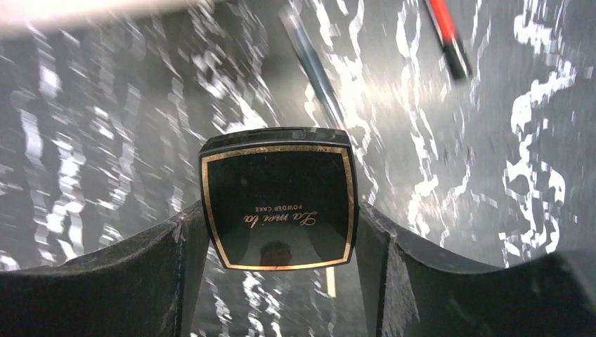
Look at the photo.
The camera is separated from the spot at (138, 43) by 30.7cm.
Going straight from the dark pencil at pixel (314, 67) to the black gold-rimmed square compact at pixel (279, 200) covers 19.2cm.
In this image, the depth of the black gold-rimmed square compact at pixel (279, 200) is roughly 12.7cm.
The picture puts the red-and-dark pencil at pixel (444, 31) at a depth of 26.4cm.
The segment joining the spot at (545, 17) and the red-and-dark pencil at pixel (444, 31) has a length of 8.3cm.
Checking the spot at (58, 147) against the dark pencil at pixel (314, 67), the farther from the camera turns out to be the spot at (58, 147).
Between the spot at (422, 69) and the spot at (102, 203), the one closer to the camera is the spot at (422, 69).
